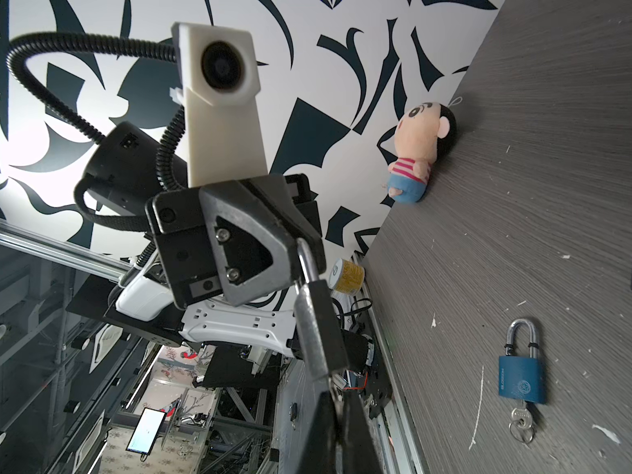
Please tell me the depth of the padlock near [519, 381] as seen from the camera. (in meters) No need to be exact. around 0.25 meters
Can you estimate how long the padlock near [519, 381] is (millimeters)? around 72 millimeters
